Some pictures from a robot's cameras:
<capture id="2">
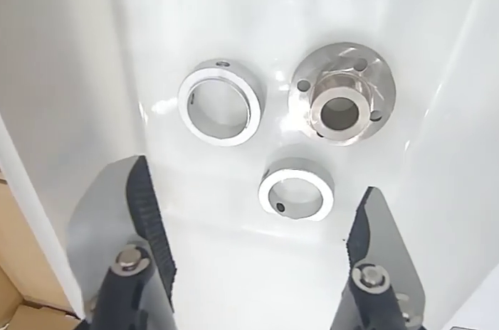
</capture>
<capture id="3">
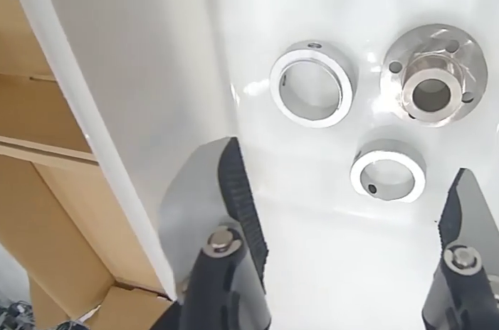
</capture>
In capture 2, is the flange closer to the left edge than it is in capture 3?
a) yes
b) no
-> a
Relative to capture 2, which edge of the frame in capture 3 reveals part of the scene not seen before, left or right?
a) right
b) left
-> b
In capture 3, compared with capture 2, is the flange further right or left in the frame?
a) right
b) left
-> a
